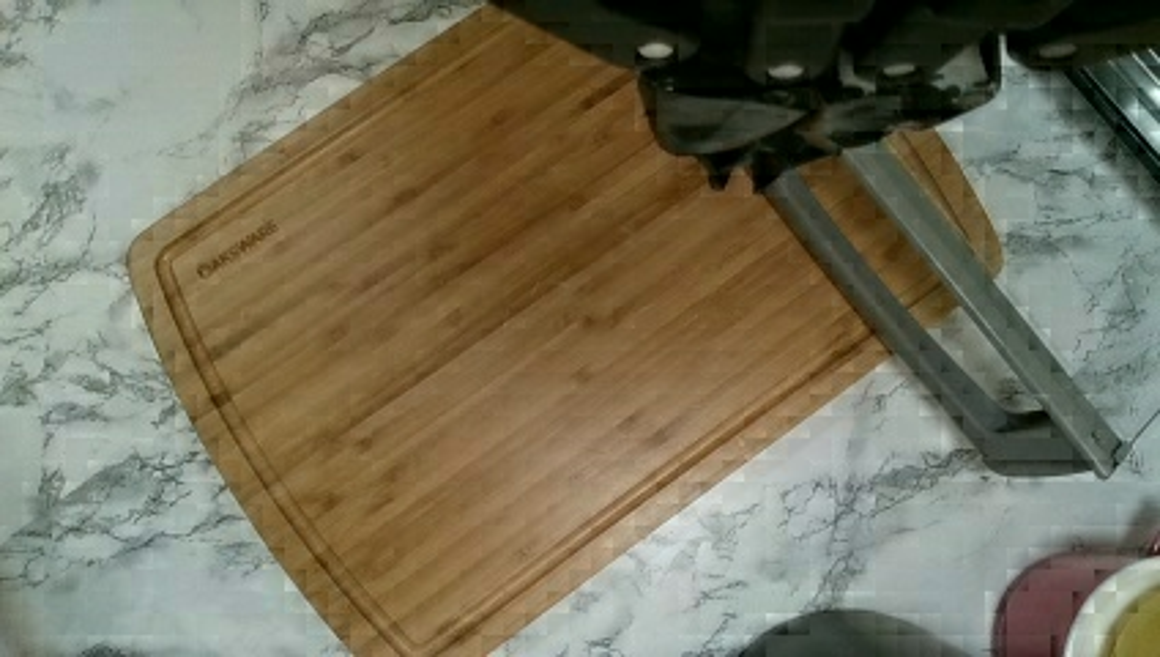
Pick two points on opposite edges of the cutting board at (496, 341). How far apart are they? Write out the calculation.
Actual size: about 29.6 cm
Edge pixels: (325, 111), (640, 535)
Size in pixels = sqrt((640 - 325)^2 + (535 - 111)^2) = 528 px
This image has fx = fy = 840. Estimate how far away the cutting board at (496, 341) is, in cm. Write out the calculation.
Depth = focal length * actual size / size in pixels = 840 * 29.6 / 528 = 47.1 cm
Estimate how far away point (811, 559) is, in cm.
45.4
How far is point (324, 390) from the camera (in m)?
0.46
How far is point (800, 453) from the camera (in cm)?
46.3
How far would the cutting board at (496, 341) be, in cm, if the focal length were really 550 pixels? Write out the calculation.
Depth = focal length * actual size / size in pixels = 550 * 29.6 / 528 = 30.8 cm
